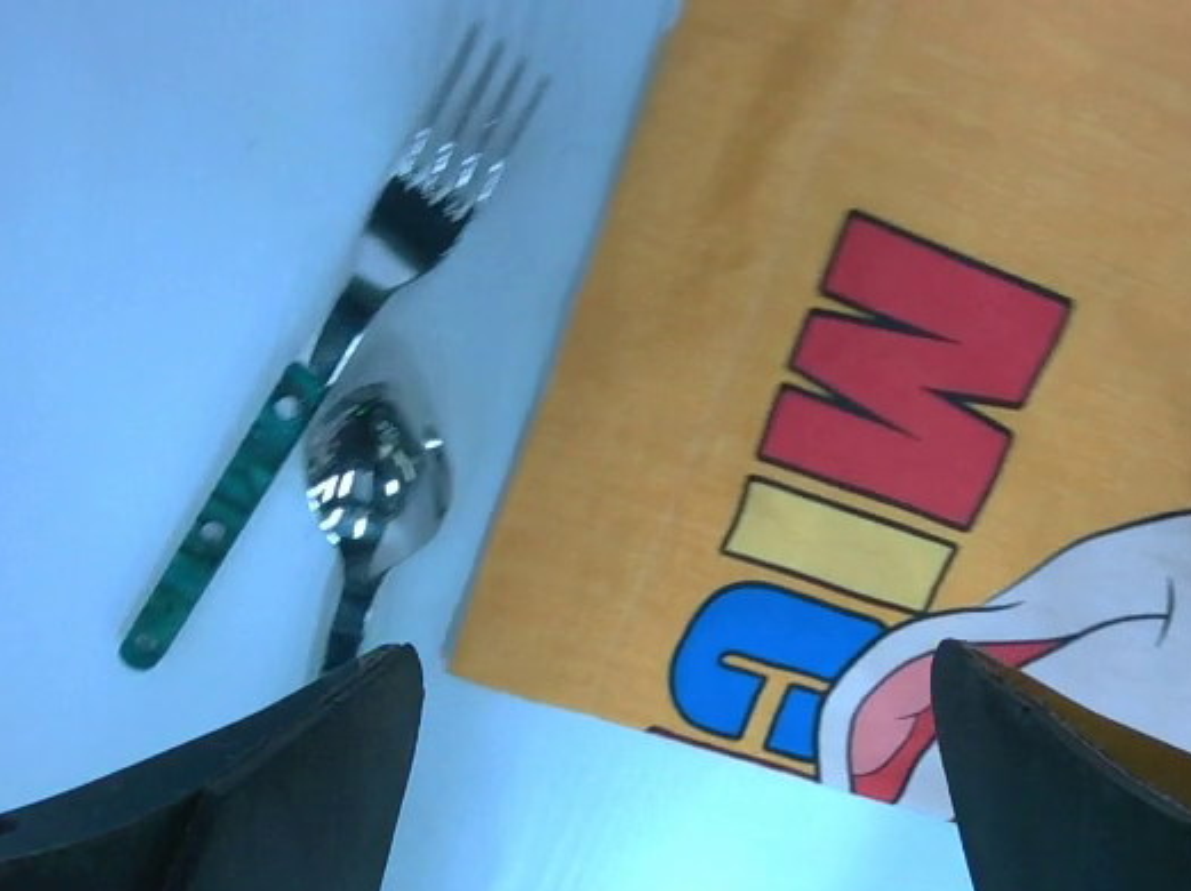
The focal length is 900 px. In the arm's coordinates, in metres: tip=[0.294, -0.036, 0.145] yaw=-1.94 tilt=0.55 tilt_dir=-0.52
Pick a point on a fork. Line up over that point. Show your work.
Fork: at (481, 108)
Spot straight below the gripper: (638, 478)
Offset right in the image ≈ -0.039 m
Offset up in the image ≈ 0.102 m
Image right, in the arm's axes = (cos(yaw), sin(yaw)) = (cos(-1.94), sin(-1.94)) = (-0.361, -0.933)
Image up, in the arm's axes = (-sin(yaw), cos(yaw)) = (0.933, -0.361)
Move = offset right · image right + offset up · image up = -0.039 · (-0.361, -0.933) + 0.102 · (0.933, -0.361) = (0.109, 0.000) m
New position = tip + move = (0.294, -0.036) + (0.109, 0.000) = (0.403, -0.036) m
Distance to move = √(0.109² + 0.000²) = 0.109 m
Lined up already (within 0.02 m)? 0.109 ≥ 0.02, so no
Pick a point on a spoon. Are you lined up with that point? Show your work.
Spoon: at (378, 478)
Spot straight below the gripper: (638, 478)
Offset right in the image ≈ -0.073 m
Offset up in the image ≈ 0.006 m
Image right, in the arm's axes = (cos(yaw), sin(yaw)) = (cos(-1.94), sin(-1.94)) = (-0.361, -0.933)
Image up, in the arm's axes = (-sin(yaw), cos(yaw)) = (0.933, -0.361)
Move = offset right · image right + offset up · image up = -0.073 · (-0.361, -0.933) + 0.006 · (0.933, -0.361) = (0.032, 0.066) m
New position = tip + move = (0.294, -0.036) + (0.032, 0.066) = (0.326, 0.030) m
Distance to move = √(0.032² + 0.066²) = 0.073 m
Lined up (within 0.02 m)? 0.073 ≥ 0.02, so no
